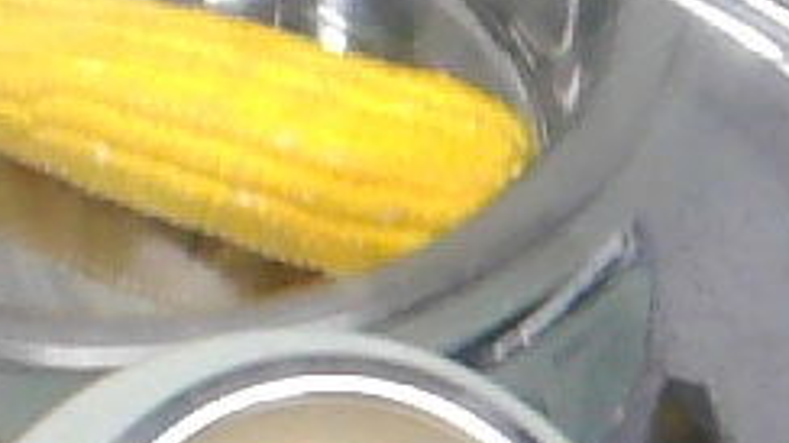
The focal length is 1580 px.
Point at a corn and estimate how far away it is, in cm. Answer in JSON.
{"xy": [266, 140], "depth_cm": 33.2}
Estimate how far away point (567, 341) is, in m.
0.32
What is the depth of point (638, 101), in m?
0.30
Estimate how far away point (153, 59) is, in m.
0.34
